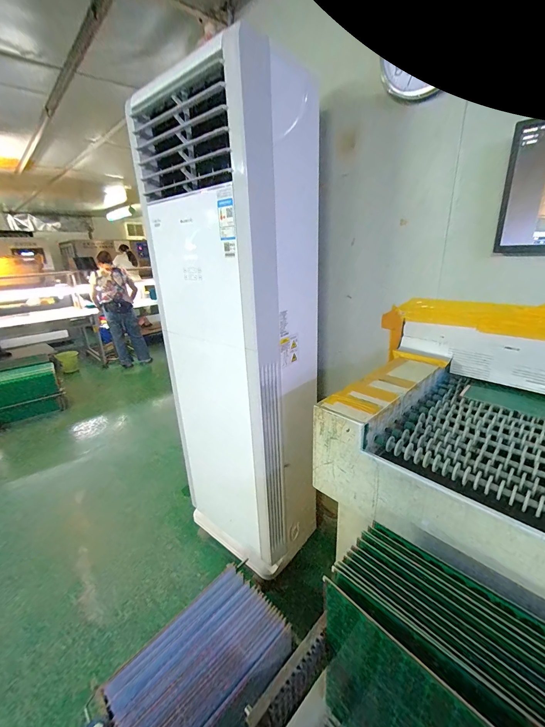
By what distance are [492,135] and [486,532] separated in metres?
1.058

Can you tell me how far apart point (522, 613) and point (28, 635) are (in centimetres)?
186.4

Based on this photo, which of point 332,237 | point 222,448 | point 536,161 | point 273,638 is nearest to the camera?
point 536,161

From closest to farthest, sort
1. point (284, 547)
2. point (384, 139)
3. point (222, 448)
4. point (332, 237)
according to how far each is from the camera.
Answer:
point (384, 139), point (332, 237), point (284, 547), point (222, 448)

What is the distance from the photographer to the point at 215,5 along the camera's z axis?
152.3 cm

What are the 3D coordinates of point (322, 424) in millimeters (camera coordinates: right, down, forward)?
(133, 165, 823)

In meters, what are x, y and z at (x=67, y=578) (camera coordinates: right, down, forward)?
(-1.063, 1.113, 1.585)

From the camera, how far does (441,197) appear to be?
103.5 cm

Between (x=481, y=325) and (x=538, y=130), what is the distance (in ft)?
1.782

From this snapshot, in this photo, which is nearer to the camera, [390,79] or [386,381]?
[386,381]

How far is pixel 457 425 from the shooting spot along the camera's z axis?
86.5 cm

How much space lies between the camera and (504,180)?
2.829 feet

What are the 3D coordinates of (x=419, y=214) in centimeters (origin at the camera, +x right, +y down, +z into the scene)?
(52.7, -53.6, 109.7)

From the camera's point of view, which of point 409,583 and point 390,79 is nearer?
point 409,583

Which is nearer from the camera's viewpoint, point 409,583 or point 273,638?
point 409,583

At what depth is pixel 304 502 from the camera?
5.058 ft

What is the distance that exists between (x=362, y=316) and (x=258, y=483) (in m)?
0.838

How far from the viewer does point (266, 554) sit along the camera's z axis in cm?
139.7

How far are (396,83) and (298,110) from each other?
38.4 cm

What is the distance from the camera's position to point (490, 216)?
0.924 meters

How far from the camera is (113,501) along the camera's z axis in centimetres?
216.0

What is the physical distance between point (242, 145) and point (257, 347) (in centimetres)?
60.1

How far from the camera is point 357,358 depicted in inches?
54.87
